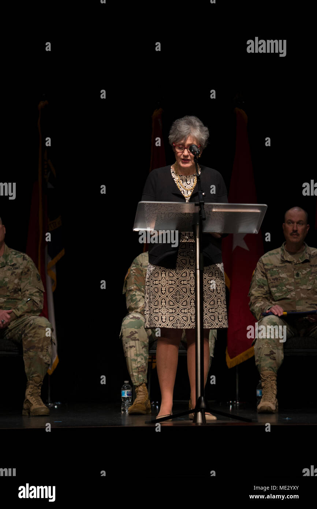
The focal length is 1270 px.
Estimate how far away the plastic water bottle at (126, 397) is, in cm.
918.7
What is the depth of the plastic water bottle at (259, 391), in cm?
908.6
